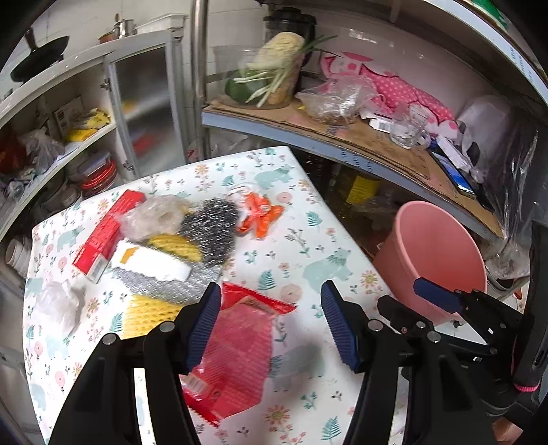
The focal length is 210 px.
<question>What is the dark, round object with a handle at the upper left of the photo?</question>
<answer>A frying pan</answer>
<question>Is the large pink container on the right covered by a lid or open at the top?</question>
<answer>The pink container is open at the top.</answer>
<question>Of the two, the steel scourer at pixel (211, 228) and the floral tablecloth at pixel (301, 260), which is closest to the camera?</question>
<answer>the steel scourer</answer>
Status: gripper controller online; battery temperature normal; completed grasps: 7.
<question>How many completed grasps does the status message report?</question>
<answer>The status message reports 7 completed grasps.</answer>
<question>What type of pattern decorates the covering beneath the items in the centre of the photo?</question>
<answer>A floral pattern</answer>
